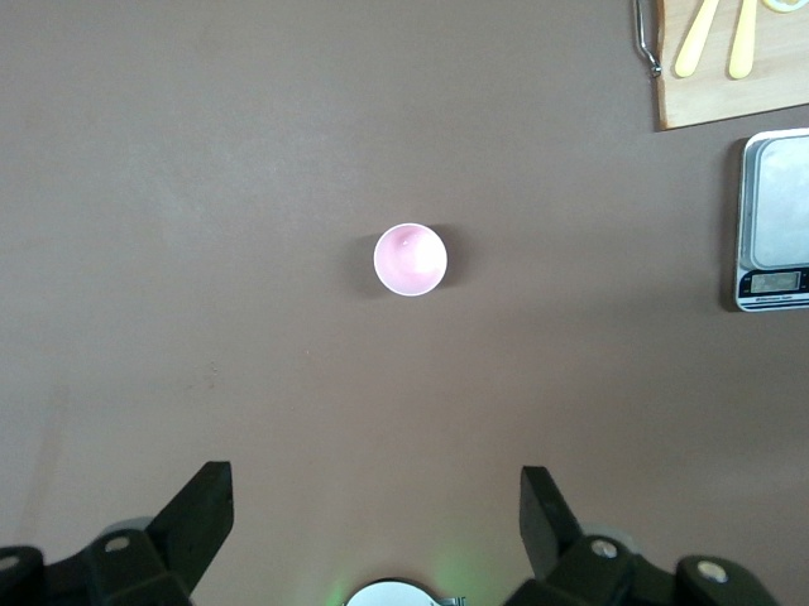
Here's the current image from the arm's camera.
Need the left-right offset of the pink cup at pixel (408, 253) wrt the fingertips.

Right by 0.010m

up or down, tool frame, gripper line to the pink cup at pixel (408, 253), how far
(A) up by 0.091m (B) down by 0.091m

A

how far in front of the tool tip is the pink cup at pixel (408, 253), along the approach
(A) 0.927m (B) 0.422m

B

